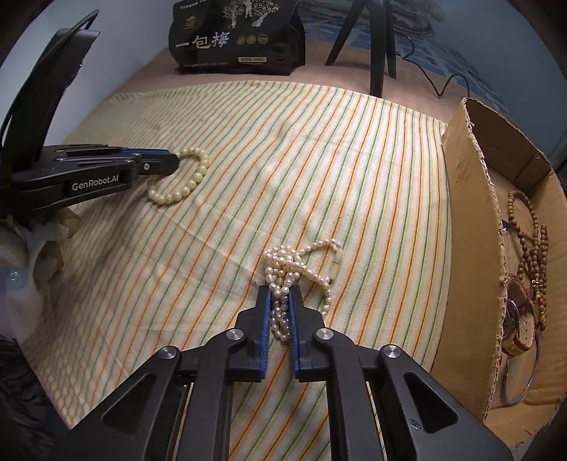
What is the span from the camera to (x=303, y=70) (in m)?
0.252

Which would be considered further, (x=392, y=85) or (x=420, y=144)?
(x=392, y=85)

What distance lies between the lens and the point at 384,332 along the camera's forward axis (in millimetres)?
106

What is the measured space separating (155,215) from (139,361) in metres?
0.111

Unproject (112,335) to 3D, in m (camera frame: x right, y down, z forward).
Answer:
(-0.124, 0.074, 0.114)

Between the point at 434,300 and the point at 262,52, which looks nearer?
the point at 434,300

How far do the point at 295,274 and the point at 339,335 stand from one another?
0.165 ft

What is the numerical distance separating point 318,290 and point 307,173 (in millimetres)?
85

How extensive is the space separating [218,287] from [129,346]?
3.27 inches

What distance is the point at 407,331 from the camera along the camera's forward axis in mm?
104

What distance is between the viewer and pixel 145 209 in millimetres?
155

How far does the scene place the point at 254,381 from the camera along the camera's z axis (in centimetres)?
6.5

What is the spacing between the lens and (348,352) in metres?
0.066

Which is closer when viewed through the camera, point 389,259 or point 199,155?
point 389,259

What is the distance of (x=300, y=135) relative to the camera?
17.5 cm

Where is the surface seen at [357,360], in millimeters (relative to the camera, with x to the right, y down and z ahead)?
(26, 42, 61)

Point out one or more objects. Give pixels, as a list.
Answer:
- open cardboard box (471, 213)
- watch (521, 330)

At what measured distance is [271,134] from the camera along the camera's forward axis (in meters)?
0.179
